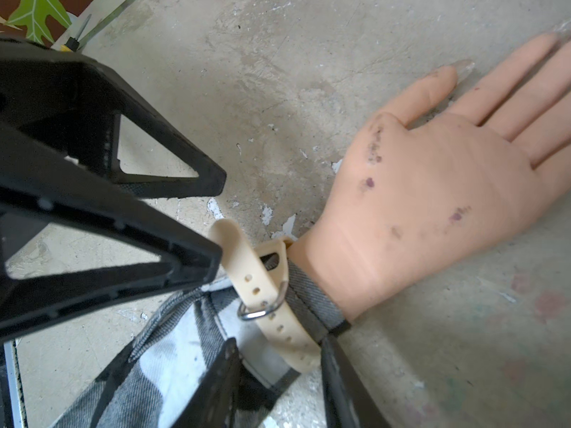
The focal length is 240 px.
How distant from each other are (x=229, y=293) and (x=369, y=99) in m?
0.161

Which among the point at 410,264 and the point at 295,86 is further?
the point at 295,86

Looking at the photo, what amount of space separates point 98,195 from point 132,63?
330 millimetres

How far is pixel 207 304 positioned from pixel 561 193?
16.8 centimetres

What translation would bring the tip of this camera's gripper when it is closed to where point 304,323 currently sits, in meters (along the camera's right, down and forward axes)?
(0.011, -0.007, 0.008)

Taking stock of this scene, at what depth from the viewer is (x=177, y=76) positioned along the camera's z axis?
26.2 cm

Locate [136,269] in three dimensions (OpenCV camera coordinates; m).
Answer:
(-0.049, 0.017, 0.078)

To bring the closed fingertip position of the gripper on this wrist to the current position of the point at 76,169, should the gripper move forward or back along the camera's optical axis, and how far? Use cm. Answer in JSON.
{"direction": "back", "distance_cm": 3.7}

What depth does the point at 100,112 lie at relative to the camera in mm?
114

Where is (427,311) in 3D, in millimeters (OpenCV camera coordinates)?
(77, 50, 133)

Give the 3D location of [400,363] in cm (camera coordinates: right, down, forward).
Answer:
(6.1, 7.4, 13.0)

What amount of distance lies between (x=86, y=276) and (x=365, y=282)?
106 millimetres

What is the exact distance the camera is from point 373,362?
134 mm

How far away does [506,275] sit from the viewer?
0.128 meters

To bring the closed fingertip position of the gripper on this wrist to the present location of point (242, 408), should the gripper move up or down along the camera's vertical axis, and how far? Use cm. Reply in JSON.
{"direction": "down", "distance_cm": 2.5}

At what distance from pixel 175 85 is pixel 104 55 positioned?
0.170m

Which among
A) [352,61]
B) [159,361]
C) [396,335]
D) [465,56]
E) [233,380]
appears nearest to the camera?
[233,380]

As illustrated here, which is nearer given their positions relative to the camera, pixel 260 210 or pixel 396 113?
pixel 396 113

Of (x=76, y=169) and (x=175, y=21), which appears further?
(x=175, y=21)

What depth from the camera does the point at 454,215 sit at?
0.361 feet

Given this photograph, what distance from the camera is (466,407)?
0.118 metres

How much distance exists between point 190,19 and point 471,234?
0.350 m

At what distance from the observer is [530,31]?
16.1cm

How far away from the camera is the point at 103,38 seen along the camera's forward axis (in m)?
0.343

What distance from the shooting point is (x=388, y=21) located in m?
0.197

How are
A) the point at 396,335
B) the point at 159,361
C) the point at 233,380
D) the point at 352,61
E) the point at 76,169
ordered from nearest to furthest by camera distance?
the point at 76,169, the point at 233,380, the point at 159,361, the point at 396,335, the point at 352,61

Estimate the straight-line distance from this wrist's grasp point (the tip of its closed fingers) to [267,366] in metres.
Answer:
0.012
